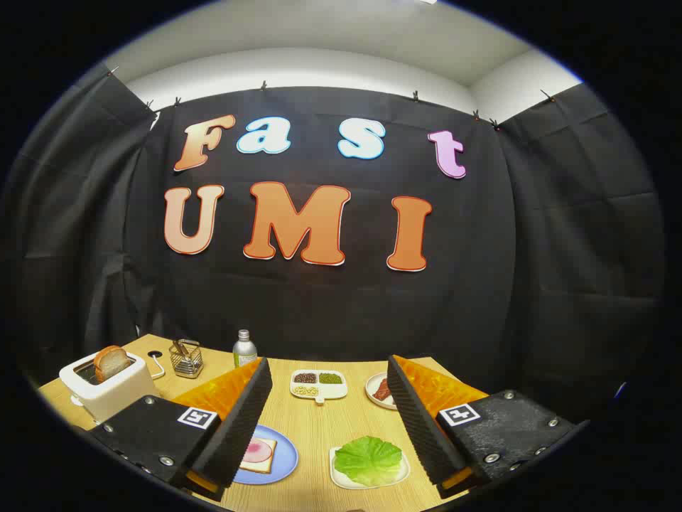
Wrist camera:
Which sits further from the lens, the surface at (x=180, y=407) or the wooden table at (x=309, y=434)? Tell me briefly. The wooden table at (x=309, y=434).
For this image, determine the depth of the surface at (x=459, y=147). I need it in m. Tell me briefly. It's about 0.855 m away.
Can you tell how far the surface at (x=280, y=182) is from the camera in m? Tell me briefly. About 0.798 m.
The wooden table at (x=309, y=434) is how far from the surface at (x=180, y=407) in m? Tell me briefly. About 0.469 m apart.
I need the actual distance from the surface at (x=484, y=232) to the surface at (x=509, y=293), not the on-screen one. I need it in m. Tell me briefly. About 0.341 m, straight-line.
